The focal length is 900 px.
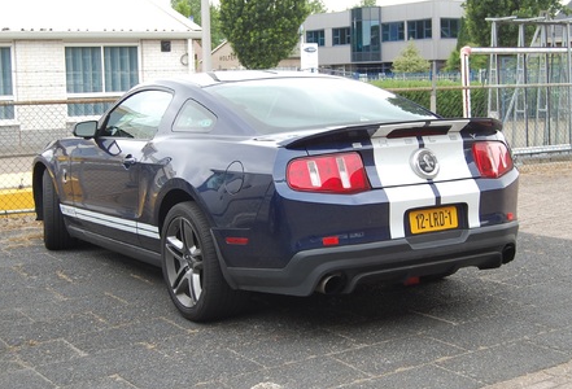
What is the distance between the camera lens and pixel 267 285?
17.0 feet

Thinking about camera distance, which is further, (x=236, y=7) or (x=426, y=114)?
(x=236, y=7)

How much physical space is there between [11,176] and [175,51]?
1283 cm

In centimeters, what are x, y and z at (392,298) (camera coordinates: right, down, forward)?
(73, 71, 617)

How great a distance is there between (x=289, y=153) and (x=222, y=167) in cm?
50

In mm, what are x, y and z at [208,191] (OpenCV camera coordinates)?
(-464, -20, 5401)

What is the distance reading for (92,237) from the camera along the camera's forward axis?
7.19 meters

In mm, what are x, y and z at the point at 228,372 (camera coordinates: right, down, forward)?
(-294, 919, 4674)

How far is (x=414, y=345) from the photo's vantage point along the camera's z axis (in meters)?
5.06

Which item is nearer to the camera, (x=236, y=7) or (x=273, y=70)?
(x=273, y=70)

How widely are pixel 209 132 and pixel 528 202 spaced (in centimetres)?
614

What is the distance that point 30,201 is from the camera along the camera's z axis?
33.8 ft

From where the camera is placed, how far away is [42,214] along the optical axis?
28.1 ft

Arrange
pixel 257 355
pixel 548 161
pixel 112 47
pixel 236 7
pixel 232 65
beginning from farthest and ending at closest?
pixel 232 65 > pixel 236 7 > pixel 112 47 > pixel 548 161 > pixel 257 355

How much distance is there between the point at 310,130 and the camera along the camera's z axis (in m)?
5.28

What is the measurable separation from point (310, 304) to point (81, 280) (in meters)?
1.93

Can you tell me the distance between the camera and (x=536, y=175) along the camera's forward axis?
535 inches

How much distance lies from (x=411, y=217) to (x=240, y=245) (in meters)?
0.99

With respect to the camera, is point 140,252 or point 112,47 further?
point 112,47

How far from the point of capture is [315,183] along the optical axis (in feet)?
16.4

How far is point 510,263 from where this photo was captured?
283 inches

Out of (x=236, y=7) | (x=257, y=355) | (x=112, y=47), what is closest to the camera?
(x=257, y=355)

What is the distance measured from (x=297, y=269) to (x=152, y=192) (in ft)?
4.80
